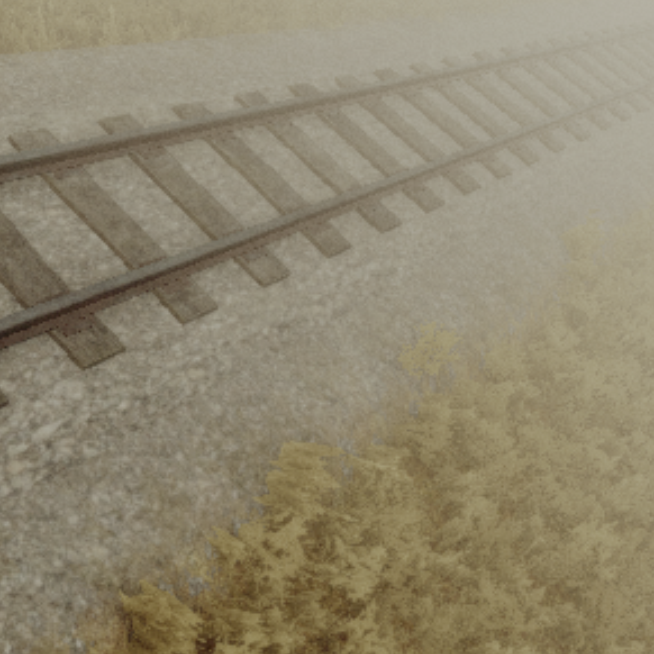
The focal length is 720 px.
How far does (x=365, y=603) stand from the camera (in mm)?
5596

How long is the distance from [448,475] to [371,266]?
237 cm

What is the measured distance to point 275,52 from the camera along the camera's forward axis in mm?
10844

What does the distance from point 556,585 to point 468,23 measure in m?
12.5

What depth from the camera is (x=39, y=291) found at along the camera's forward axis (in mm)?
5379

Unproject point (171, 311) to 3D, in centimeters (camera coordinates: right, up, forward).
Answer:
(-133, 11, 598)

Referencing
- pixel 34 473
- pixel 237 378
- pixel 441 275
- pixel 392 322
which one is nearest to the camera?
pixel 34 473

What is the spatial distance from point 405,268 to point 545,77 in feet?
27.3

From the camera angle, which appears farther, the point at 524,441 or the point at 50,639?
the point at 524,441

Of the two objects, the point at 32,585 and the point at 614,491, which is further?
the point at 614,491

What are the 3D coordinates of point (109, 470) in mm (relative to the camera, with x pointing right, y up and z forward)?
(-1548, -1026, 4833)

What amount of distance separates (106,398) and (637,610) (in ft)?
16.2

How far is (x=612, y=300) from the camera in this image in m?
11.0

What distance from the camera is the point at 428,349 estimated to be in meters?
7.20

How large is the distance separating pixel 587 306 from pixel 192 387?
6440 mm

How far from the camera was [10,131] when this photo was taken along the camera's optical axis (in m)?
6.61

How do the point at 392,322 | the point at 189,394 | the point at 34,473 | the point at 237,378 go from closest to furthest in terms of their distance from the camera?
the point at 34,473, the point at 189,394, the point at 237,378, the point at 392,322

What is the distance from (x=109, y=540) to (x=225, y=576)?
1000 mm

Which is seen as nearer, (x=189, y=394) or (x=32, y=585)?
(x=32, y=585)

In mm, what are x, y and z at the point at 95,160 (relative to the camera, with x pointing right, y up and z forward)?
(-2222, 1549, 6799)

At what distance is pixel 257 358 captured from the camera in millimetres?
6329

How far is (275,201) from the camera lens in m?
7.82

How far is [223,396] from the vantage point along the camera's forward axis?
5.85 metres
